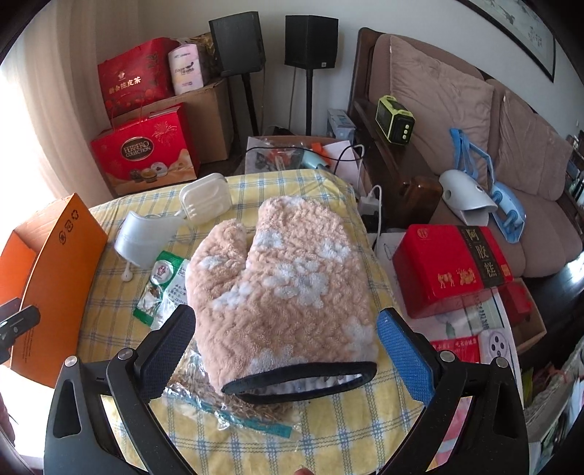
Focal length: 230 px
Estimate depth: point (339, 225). around 224 millimeters
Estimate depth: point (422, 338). around 74 millimeters
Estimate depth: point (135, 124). around 446 millimeters
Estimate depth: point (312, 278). around 165 millimeters
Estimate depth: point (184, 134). around 528 millimeters
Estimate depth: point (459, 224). around 510 millimeters
